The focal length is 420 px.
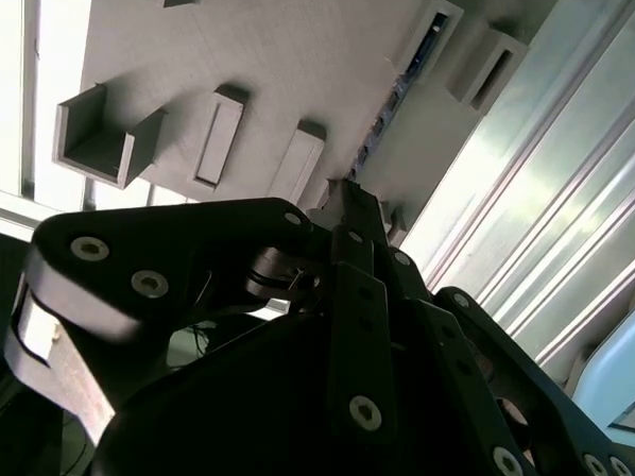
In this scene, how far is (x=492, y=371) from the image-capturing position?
105 millimetres

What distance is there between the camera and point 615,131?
0.235 metres

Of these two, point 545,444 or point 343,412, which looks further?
point 545,444

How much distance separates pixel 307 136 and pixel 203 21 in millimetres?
77

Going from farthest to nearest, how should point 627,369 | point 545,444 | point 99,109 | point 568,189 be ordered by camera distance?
point 627,369 > point 568,189 > point 99,109 > point 545,444

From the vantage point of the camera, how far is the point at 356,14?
20.5 centimetres

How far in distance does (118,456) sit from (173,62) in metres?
0.214

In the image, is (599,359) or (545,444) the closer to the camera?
(545,444)

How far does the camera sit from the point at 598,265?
0.283 meters

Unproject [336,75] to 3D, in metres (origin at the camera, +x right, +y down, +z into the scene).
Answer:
(0.010, -0.086, 0.221)

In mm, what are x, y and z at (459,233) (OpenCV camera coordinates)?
(94, -3, 276)

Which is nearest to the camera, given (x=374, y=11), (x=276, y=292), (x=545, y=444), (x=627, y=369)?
(x=545, y=444)

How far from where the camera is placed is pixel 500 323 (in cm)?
31.8

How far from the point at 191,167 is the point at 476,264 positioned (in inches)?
7.75

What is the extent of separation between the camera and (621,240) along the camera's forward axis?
0.893ft

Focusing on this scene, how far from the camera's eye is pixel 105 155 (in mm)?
229

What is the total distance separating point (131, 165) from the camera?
21.6 cm

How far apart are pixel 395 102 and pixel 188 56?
0.363 feet

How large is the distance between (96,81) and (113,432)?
228 millimetres

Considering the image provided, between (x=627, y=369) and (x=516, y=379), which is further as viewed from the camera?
(x=627, y=369)

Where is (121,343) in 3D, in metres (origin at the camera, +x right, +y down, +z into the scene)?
(-0.033, 0.018, 0.071)

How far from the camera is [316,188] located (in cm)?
25.6

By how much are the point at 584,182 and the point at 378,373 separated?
0.242 metres
